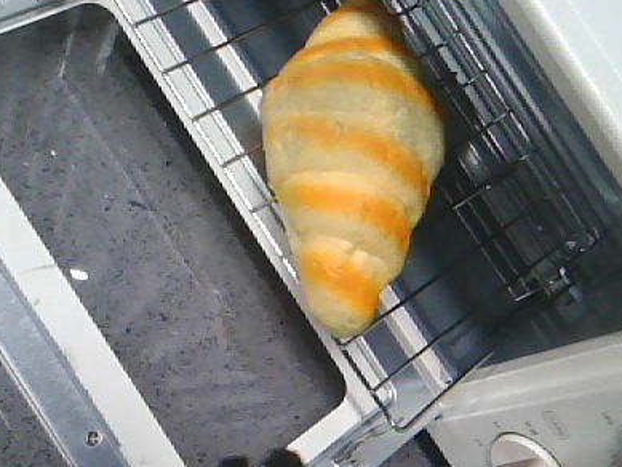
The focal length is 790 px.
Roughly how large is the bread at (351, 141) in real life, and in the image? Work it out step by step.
True size ≈ 11.5 cm
Opposite edges: (317, 26), (393, 277)
Size in pixels = √((393 - 317)² + (277 - 26)²) = 262 px
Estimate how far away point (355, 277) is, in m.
0.311
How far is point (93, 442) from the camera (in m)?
0.319
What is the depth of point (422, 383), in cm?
37.9
